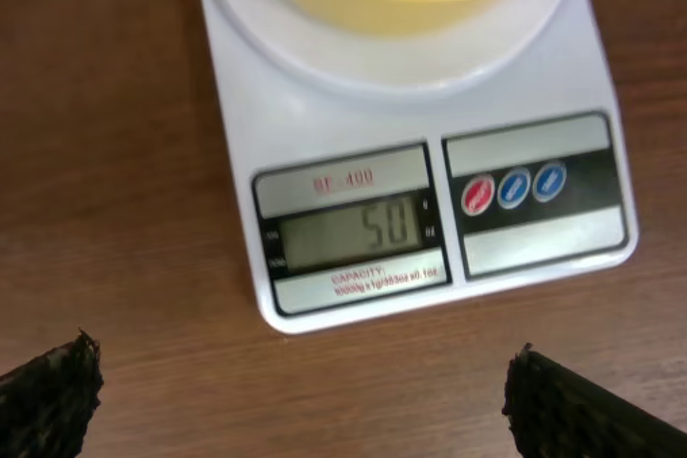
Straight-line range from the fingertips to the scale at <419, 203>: 9.2 cm.
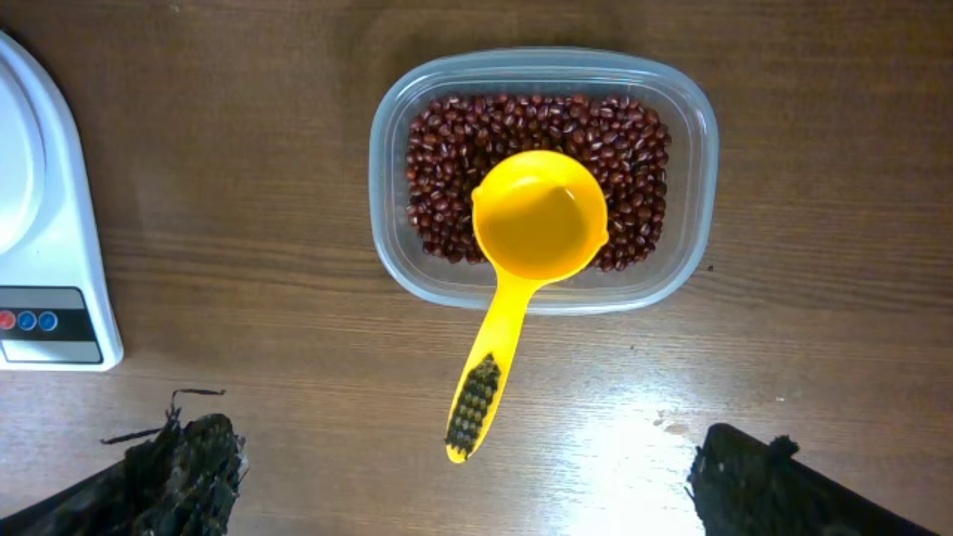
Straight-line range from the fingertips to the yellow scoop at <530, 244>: 15.1 cm.
